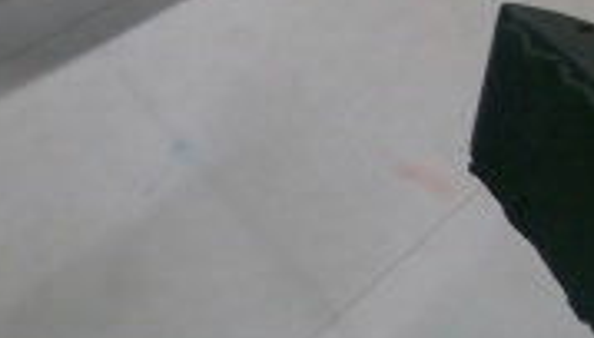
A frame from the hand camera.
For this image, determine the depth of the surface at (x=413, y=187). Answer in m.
0.173 metres

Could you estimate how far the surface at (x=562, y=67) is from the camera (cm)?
9.4 centimetres

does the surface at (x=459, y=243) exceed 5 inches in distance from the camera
yep

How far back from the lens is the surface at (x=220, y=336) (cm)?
14.6 centimetres

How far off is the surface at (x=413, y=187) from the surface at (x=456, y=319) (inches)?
1.2 inches

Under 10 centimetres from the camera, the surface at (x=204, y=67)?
nope

